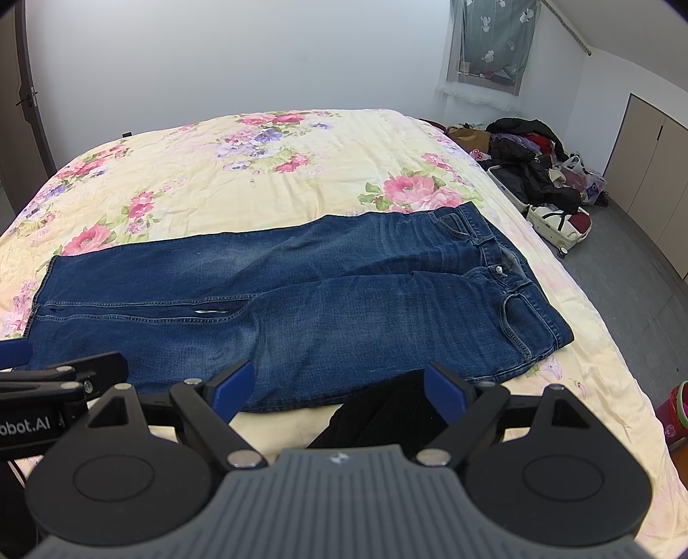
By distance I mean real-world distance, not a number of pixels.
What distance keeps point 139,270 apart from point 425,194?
26.65 inches

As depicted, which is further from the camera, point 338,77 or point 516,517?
point 338,77

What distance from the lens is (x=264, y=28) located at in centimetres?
163.8

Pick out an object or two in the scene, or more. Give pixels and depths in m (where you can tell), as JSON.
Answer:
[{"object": "white suitcase", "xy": [559, 224], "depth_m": 1.612}, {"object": "dark cloth", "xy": [382, 413]}, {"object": "pale yellow floral cover", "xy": [241, 181], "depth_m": 0.783}]

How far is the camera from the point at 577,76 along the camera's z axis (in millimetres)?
2084

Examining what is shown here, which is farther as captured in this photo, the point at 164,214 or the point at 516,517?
the point at 164,214

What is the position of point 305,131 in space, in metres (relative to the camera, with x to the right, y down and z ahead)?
(-0.123, -0.555, 1.031)

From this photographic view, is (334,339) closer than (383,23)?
Yes

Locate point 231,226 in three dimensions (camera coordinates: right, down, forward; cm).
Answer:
(-23.0, -13.3, 64.7)

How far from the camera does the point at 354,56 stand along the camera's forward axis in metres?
1.930

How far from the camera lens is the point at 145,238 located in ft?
2.013

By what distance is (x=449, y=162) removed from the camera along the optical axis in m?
0.899

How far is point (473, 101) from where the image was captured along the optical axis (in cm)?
231.3

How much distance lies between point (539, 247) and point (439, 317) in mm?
437

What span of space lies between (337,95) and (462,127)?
1.097 meters

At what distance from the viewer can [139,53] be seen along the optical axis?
1.478m

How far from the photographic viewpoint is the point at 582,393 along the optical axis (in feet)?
1.253

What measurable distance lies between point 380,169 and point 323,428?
2.285ft
